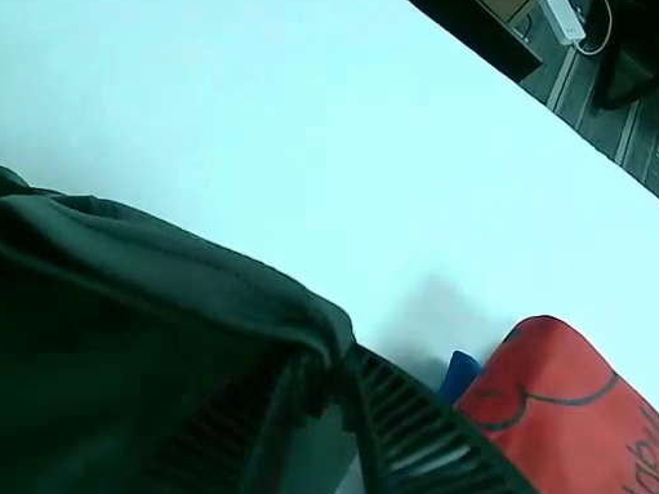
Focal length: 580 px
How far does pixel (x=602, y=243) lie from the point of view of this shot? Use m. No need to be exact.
Approx. 0.35 m
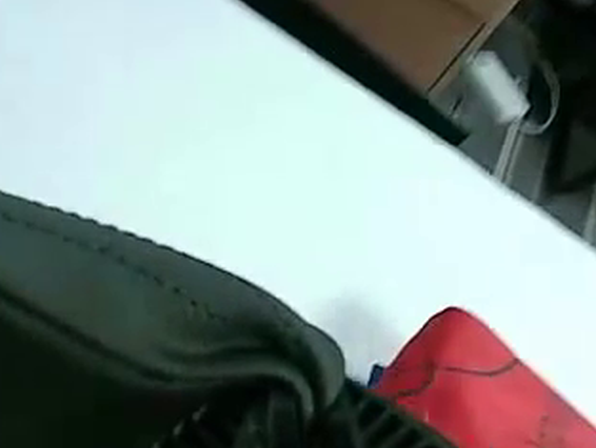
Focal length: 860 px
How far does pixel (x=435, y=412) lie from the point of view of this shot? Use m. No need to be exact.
Approx. 0.34 m
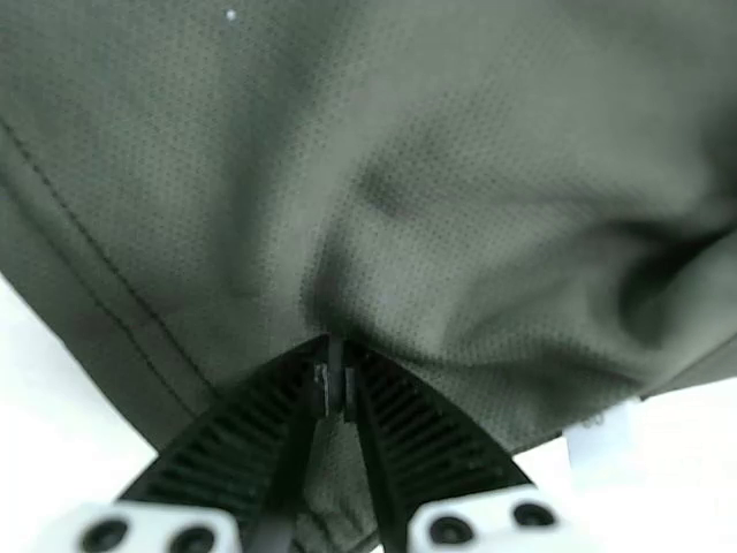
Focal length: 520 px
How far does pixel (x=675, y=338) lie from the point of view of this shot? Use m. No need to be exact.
Approx. 0.13 m
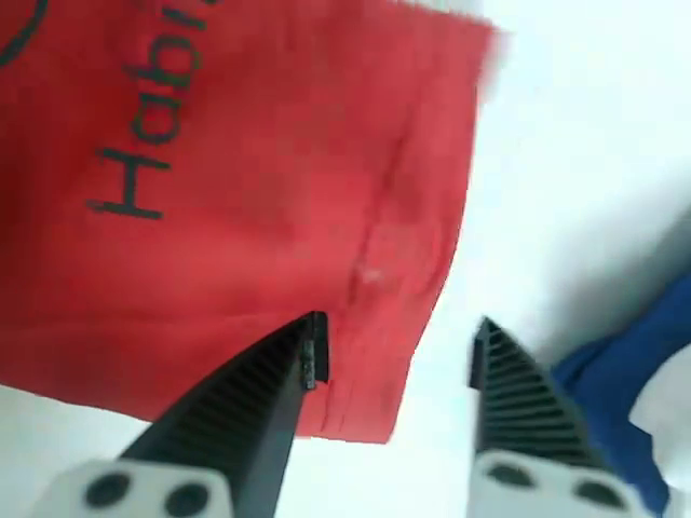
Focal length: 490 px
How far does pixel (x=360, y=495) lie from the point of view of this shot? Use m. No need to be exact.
Approx. 0.21 m
